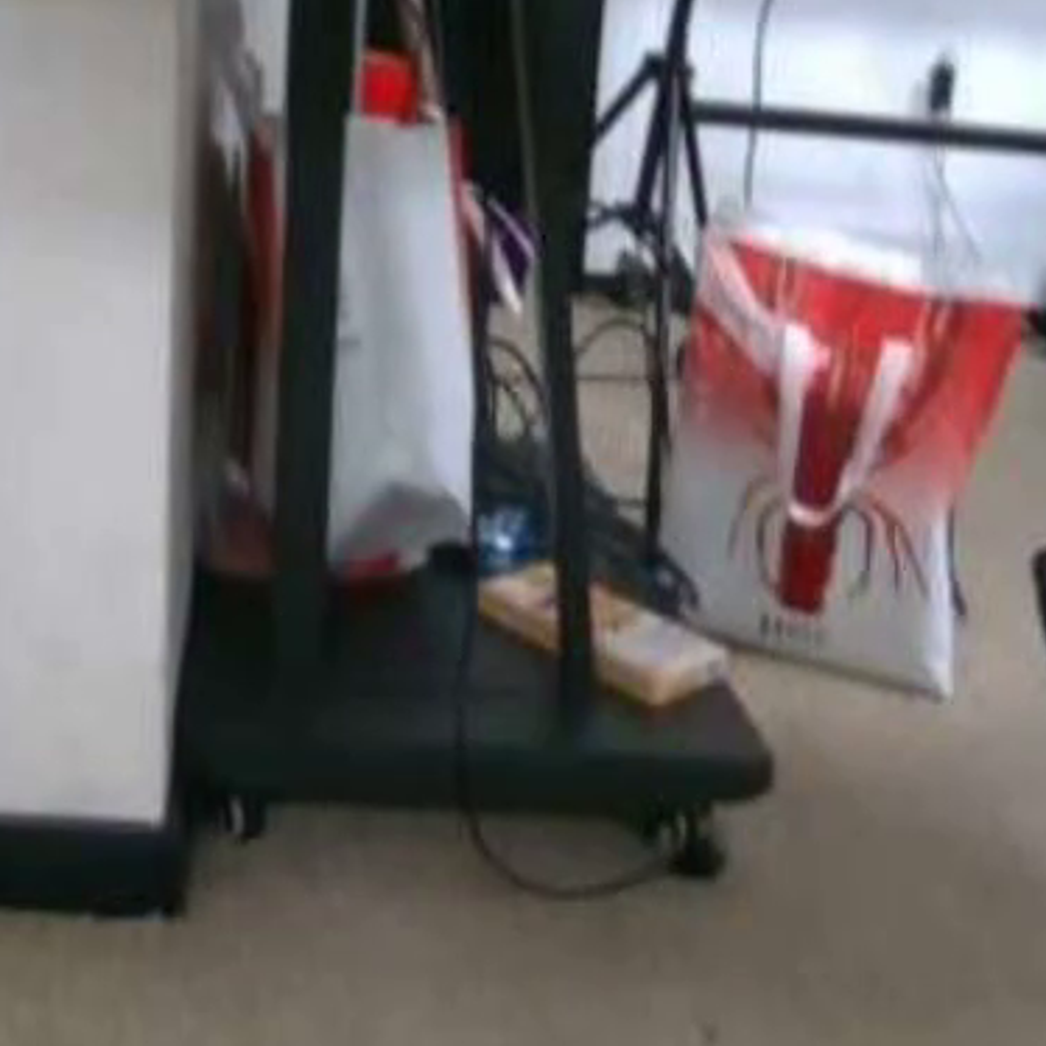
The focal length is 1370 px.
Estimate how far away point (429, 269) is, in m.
1.046
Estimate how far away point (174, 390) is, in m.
0.826
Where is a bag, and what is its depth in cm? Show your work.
Location: (848, 367)
Endpoints: (677, 423), (965, 480)
Apparent span = √((965 - 677)² + (480 - 423)²) = 294 px
True span ≈ 26.1 cm
Depth = focal length × true span / apparent span = 1370 × 26.1 / 294 = 121.6 cm
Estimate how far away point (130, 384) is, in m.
0.804
